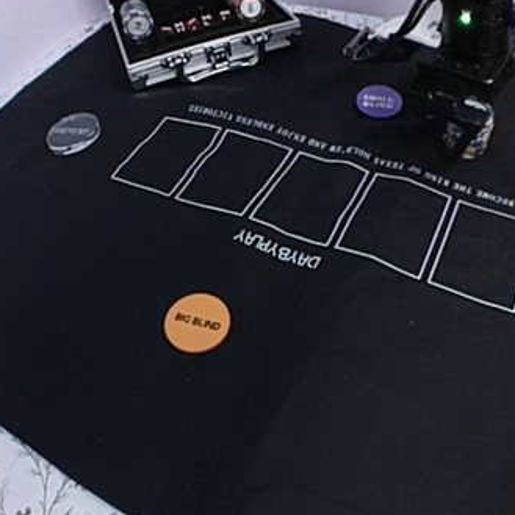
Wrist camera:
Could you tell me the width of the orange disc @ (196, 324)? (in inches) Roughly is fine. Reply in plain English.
The real-world width of the orange disc @ (196, 324) is close to 2 inches.

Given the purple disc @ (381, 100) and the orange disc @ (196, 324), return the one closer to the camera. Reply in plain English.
Of the purple disc @ (381, 100) and the orange disc @ (196, 324), the shallower in depth is the orange disc.

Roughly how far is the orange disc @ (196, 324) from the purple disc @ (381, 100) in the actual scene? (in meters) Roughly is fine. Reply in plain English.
The 3D distance between the orange disc @ (196, 324) and the purple disc @ (381, 100) comes to 0.30 meters.

